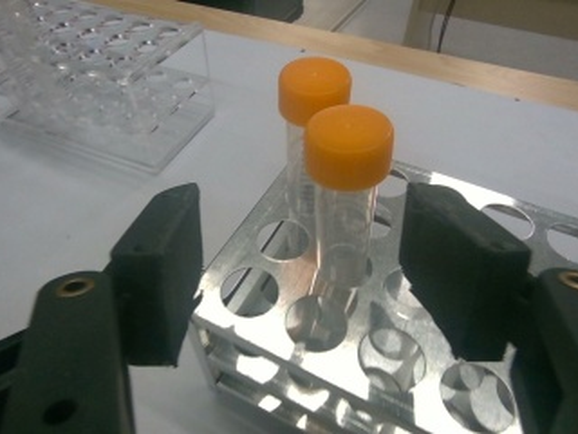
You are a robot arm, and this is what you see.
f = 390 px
Which one is closer to the lens, the surface at (275, 205) or the surface at (391, 404), in this image? The surface at (391, 404)
Let me know the depth of the surface at (316, 22). Answer in centimeters. 214.6 cm
How far from the camera would you say the surface at (430, 239) is, in centimeters? 8.8 cm
Distance between the surface at (275, 205) and the surface at (391, 404) please
Answer in centimeters. 7.8 cm
Need depth of the surface at (199, 158) from the camera. Answer in centimeters. 28.2 cm
Is the distance from the camera to the surface at (474, 203) smaller than the distance from the camera to the surface at (432, 302)? (Y/N) N
